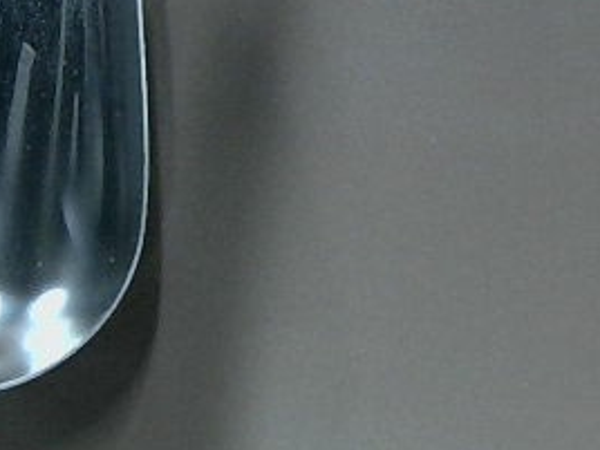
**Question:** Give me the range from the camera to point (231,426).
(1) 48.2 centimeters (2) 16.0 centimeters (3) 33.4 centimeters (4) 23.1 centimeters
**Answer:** (3)

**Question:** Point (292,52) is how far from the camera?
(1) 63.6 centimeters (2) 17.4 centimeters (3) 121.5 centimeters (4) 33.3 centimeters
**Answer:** (4)

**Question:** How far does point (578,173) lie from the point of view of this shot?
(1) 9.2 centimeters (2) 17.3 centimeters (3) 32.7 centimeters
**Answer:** (3)

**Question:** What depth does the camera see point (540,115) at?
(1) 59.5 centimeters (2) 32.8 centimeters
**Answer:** (2)

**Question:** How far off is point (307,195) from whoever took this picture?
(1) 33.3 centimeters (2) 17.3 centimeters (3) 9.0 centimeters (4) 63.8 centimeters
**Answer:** (1)

